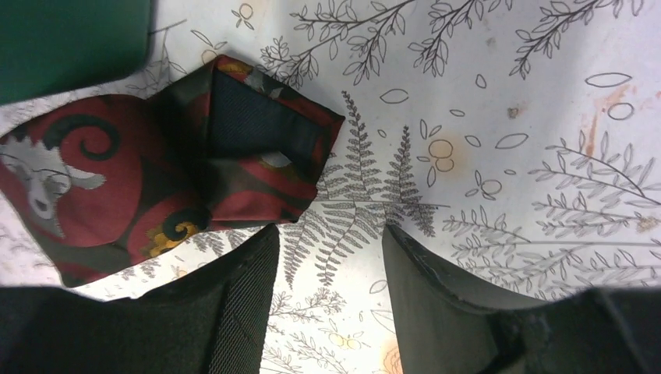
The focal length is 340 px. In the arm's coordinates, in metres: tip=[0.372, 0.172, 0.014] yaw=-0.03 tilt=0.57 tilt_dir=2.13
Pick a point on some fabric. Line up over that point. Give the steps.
Fabric: at (132, 171)
Where the gripper would land: (340, 220)
Gap right in the picture ≈ -0.068 m
Gap up in the picture ≈ 0.033 m
Picture right, in the arm's axes = (cos(yaw), sin(yaw)) = (cos(-0.03), sin(-0.03)) = (1.000, -0.030)
Picture up, in the arm's axes = (-sin(yaw), cos(yaw)) = (0.030, 1.000)
Move = gap right · picture right + gap up · picture up = -0.068 · (1.000, -0.030) + 0.033 · (0.030, 1.000) = (-0.067, 0.035) m
Goal = tip + move = (0.372, 0.172) + (-0.067, 0.035) = (0.305, 0.207) m
Length of the move = √((-0.067)² + 0.035²) = 0.076 m
Already lined up (within 0.02 m)? 0.076 ≥ 0.02, so no
